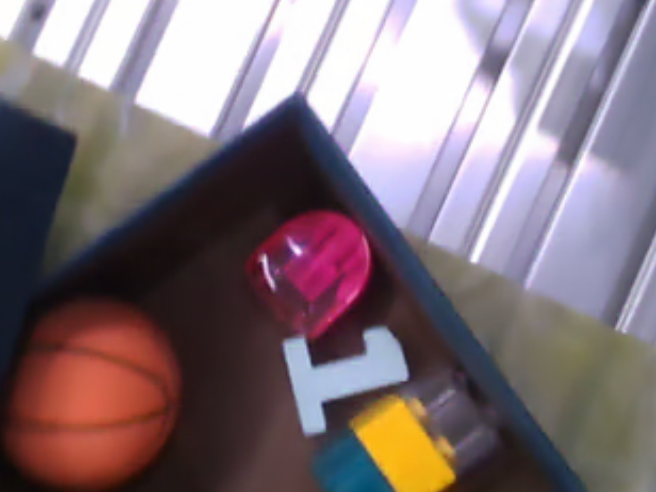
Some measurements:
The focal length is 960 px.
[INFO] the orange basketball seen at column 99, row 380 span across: 0.05 m
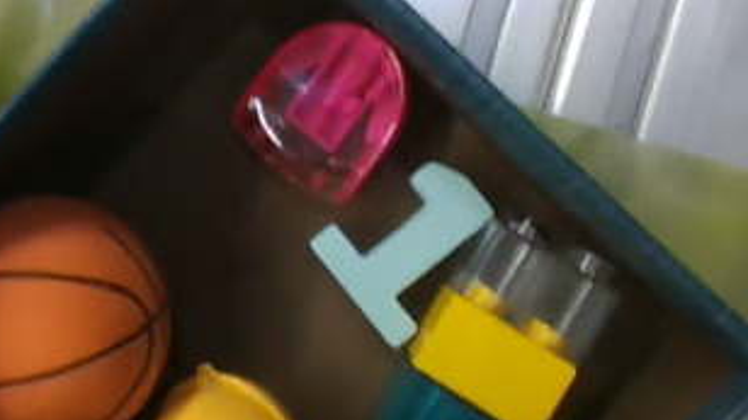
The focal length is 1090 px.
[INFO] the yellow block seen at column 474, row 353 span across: 0.02 m
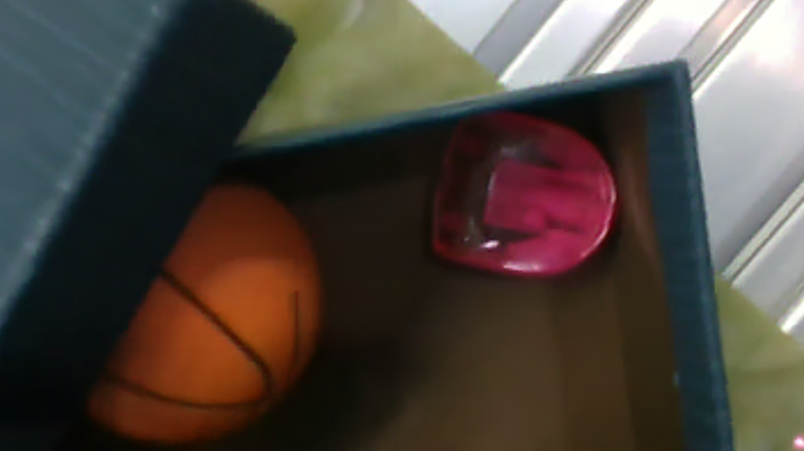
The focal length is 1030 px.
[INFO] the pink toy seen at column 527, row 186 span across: 0.04 m
